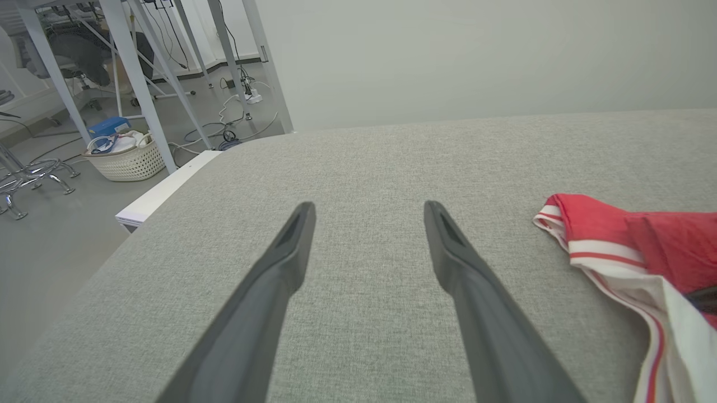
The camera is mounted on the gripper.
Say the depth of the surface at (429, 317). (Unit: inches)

approximately 7.1 inches

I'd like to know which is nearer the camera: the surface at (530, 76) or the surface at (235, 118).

the surface at (530, 76)

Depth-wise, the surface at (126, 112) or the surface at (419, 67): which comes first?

the surface at (419, 67)

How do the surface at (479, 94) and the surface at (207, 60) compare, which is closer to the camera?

the surface at (479, 94)

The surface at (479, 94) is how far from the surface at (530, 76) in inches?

approximately 4.1 inches

